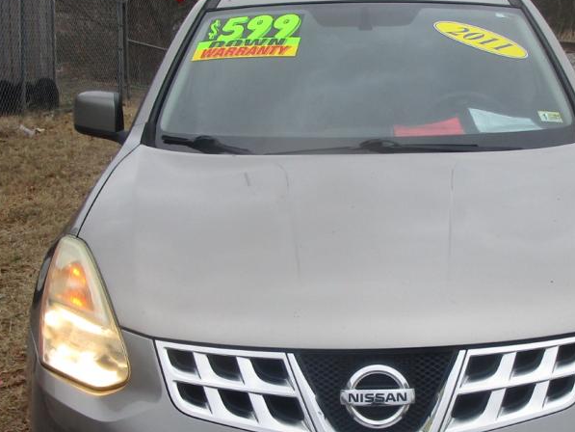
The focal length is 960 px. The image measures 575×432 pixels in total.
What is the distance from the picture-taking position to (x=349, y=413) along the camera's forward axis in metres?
2.05

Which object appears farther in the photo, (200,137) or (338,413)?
(200,137)

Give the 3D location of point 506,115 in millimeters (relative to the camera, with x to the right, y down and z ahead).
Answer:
(749, -344, 3249)

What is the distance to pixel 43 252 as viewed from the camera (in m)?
6.71

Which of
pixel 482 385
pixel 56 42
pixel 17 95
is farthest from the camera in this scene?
pixel 56 42

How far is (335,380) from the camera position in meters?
2.08

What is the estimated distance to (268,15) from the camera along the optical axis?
384 cm

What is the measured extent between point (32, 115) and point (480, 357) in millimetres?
12179

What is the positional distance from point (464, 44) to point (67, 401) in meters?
2.06

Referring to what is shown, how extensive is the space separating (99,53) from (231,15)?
17.9m

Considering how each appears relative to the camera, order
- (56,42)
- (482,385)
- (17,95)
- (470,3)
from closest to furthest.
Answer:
1. (482,385)
2. (470,3)
3. (17,95)
4. (56,42)

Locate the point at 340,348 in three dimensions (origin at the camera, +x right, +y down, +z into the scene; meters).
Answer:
(0.12, 0.29, 2.08)

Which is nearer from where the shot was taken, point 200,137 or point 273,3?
point 200,137

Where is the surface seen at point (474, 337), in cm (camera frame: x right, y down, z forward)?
(42, 27, 208)

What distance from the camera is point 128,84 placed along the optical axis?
56.3 feet

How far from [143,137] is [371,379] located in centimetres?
157

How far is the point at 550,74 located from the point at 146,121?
1465mm

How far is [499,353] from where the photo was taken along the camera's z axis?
6.81 feet

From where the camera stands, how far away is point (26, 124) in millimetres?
12403

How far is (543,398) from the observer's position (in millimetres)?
2057

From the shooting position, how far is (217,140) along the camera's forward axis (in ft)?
10.5

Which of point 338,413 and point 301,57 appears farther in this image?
point 301,57

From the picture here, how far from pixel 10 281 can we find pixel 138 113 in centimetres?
289
